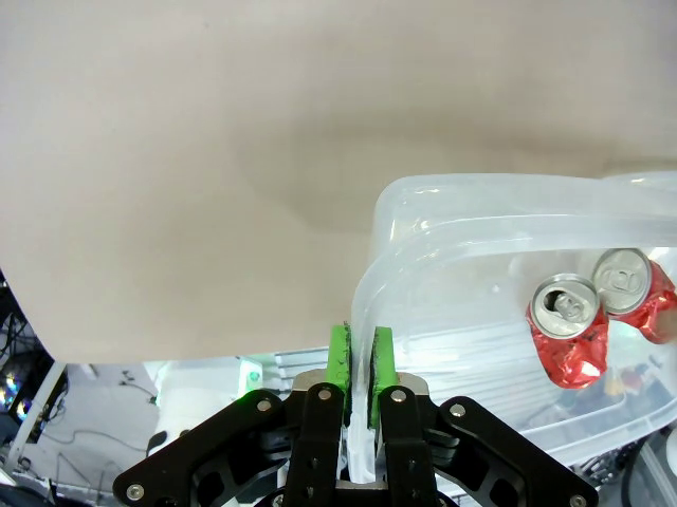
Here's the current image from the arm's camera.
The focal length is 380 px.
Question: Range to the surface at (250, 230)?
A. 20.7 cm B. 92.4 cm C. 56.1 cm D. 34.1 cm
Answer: D.

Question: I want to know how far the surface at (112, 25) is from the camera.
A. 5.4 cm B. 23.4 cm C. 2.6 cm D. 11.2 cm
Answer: B.

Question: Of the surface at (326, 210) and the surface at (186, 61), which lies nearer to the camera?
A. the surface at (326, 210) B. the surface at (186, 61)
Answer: B.

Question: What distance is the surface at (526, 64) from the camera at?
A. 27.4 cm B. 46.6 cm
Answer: A.

